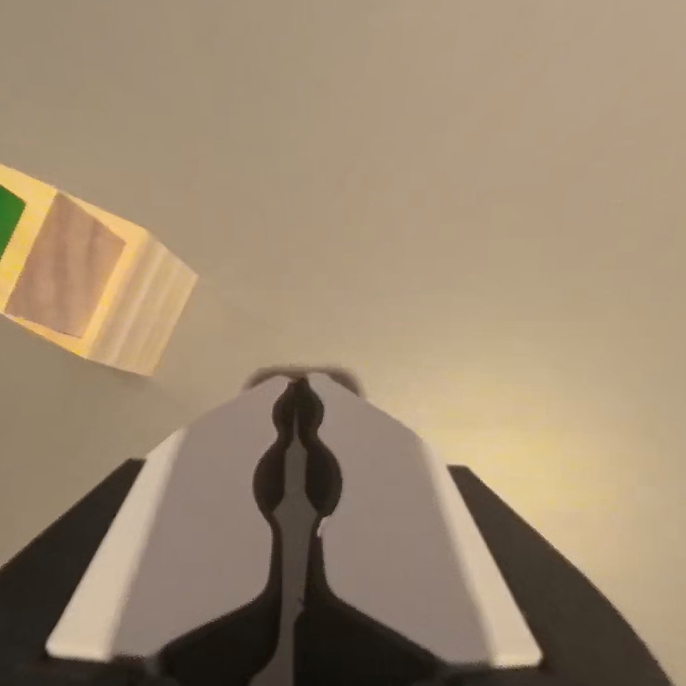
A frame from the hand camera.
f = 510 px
Depth check: which is nearer the camera, the spot at (648, 615) or the spot at (70, 101)? Pretty sure it's the spot at (648, 615).
Which of the two, the spot at (546, 234) or the spot at (159, 583), is further from the camera? It's the spot at (546, 234).
how far between the spot at (70, 101) and the spot at (159, 583) 26.5 cm
Depth estimate for the spot at (261, 137), please. Roughly 24.3 cm.
Which of the spot at (408, 653) and the spot at (233, 246) is at the front, depth-wise? I'd say the spot at (408, 653).
